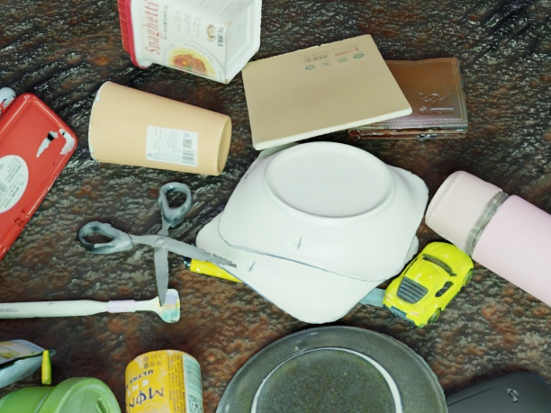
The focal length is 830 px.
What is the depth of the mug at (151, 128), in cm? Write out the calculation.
Edges: (89, 117), (227, 157)
Real span across the view ~ 13.8 cm
Apparent span = sqrt((227 - 89)**2 + (157 - 117)**2) = 144 px
Distance = focal length * real span / apparent span = 830 * 13.8 / 144 = 79.5 cm
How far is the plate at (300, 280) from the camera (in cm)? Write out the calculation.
Edges: (196, 235), (359, 303)
Real span across the view ~ 15.6 cm
Apparent span = sqrt((359 - 196)**2 + (303 - 235)**2) = 177 px
Distance = focal length * real span / apparent span = 830 * 15.6 / 177 = 73.2 cm
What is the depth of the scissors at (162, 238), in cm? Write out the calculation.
Edges: (82, 246), (189, 187)
Real span across the view ~ 10.6 cm
Apparent span = sqrt((189 - 82)**2 + (246 - 187)**2) = 122 px
Distance = focal length * real span / apparent span = 830 * 10.6 / 122 = 72.1 cm
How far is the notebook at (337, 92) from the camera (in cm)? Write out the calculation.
Edges: (247, 110), (393, 74)
Real span across the view ~ 15.0 cm
Apparent span = sqrt((393 - 247)**2 + (110 - 74)**2) = 150 px
Distance = focal length * real span / apparent span = 830 * 15.0 / 150 = 83.0 cm
